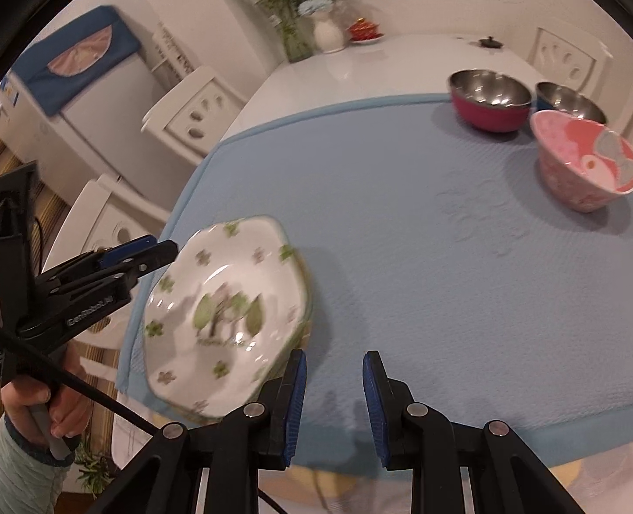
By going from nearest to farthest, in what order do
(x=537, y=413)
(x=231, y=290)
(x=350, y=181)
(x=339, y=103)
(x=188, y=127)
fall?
1. (x=537, y=413)
2. (x=231, y=290)
3. (x=350, y=181)
4. (x=339, y=103)
5. (x=188, y=127)

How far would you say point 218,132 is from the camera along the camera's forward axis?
65.3 centimetres

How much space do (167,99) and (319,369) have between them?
69.4 cm

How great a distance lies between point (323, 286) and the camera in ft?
0.810

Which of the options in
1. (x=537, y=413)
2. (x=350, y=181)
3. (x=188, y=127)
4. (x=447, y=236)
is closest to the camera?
(x=537, y=413)

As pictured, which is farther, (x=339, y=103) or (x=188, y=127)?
(x=188, y=127)

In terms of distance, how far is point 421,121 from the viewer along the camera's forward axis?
1.079ft

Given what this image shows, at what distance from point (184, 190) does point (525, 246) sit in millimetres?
523

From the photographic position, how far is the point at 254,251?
0.257 m

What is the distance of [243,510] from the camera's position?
1.38 inches

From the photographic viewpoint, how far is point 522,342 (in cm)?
15.4

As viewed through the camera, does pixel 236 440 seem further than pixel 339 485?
No

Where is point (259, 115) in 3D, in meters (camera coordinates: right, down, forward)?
(-0.134, -0.334, 0.556)

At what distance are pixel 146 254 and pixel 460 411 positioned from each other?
0.253 meters

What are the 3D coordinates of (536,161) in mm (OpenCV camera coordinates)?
(263, -129, 231)

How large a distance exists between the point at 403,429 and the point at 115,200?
0.592 metres

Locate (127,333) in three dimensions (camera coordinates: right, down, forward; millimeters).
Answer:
(-277, 100, 309)

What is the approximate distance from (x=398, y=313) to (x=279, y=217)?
18.2cm

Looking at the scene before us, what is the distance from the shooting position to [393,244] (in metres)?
0.244

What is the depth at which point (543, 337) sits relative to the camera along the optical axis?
0.148 m

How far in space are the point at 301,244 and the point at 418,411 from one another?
8.97 inches

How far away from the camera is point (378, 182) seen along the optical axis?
0.291 meters

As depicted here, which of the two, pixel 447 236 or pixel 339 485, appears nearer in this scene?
pixel 339 485
